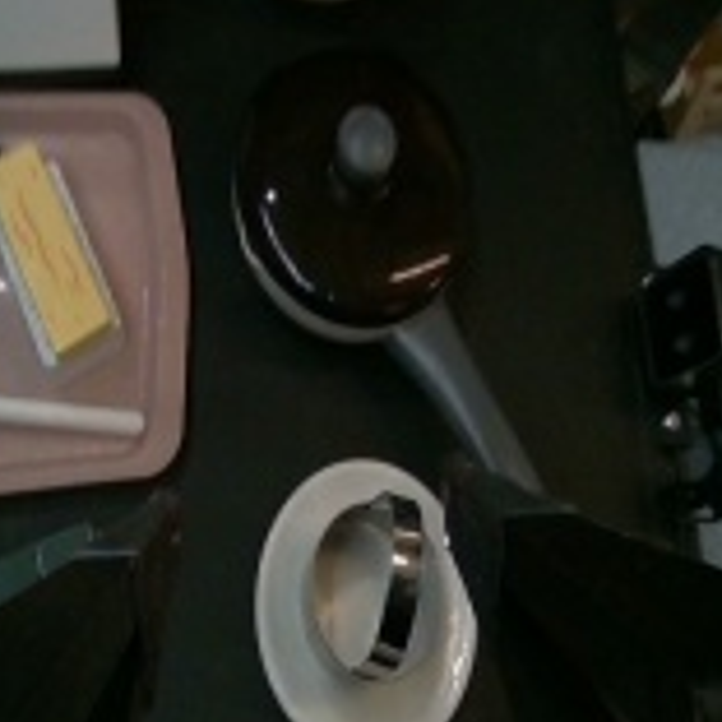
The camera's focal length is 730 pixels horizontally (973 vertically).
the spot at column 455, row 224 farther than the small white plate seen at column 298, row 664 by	59 millimeters.
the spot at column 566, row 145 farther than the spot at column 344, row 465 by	107 millimeters.
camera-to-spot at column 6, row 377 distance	334 millimeters.
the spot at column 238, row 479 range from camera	344 millimeters.
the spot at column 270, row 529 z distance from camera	341 millimeters.
